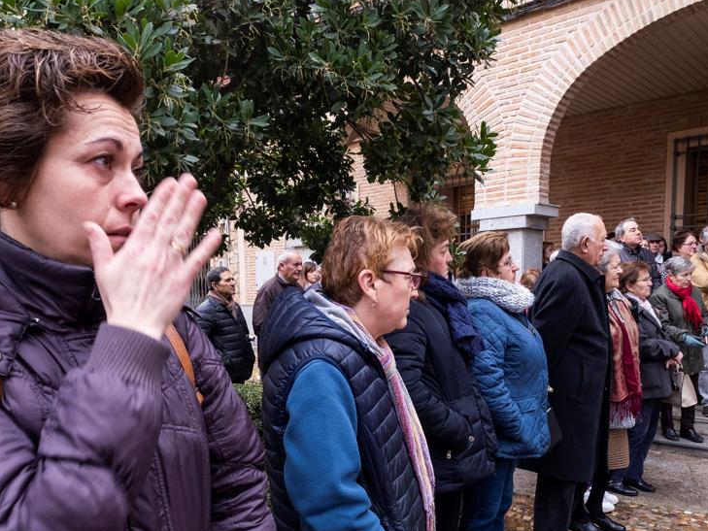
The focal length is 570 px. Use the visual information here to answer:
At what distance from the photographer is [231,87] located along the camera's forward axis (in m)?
3.23

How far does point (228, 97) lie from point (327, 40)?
0.55 m

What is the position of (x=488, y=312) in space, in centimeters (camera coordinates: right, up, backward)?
(71, -25, -290)

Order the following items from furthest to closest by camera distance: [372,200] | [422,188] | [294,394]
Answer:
[372,200] > [422,188] > [294,394]

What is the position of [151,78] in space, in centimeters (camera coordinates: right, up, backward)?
(-74, 71, -230)

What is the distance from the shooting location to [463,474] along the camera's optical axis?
233 centimetres

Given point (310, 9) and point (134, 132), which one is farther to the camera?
point (310, 9)

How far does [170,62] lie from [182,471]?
67.4 inches

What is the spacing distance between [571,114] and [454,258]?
24.6 ft

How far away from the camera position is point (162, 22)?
2445 millimetres

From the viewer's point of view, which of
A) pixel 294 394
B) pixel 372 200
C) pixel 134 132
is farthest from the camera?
pixel 372 200

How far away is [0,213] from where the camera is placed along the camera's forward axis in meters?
1.11

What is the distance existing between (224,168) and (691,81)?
7.80 meters

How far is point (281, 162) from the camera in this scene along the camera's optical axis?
13.4 feet

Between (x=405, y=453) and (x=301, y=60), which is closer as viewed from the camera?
(x=405, y=453)

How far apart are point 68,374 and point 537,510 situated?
3.01 meters

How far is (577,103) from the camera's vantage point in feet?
30.8

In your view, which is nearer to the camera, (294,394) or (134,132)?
(134,132)

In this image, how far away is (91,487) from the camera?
32.5 inches

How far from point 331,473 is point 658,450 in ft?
16.5

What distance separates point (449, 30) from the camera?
122 inches

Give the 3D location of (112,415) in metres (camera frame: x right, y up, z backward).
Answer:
(-0.32, -0.21, -0.84)

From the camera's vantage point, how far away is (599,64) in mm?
6645
